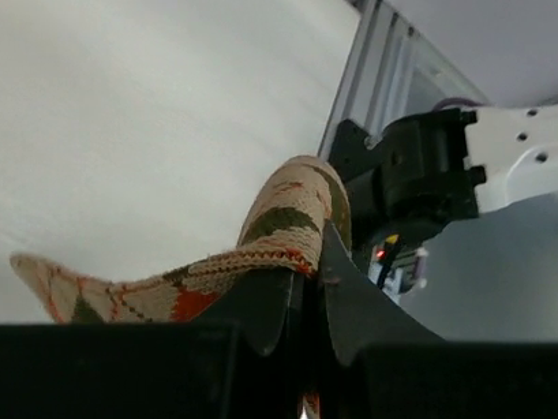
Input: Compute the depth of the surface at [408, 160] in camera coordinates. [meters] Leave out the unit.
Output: 0.384
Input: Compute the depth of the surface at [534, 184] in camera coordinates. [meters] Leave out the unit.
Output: 0.361
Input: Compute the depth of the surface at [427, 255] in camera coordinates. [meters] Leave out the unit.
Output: 0.560
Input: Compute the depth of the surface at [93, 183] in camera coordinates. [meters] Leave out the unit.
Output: 0.366
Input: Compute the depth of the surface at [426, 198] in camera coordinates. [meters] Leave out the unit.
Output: 0.376
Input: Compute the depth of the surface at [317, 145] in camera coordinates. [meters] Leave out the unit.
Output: 0.507
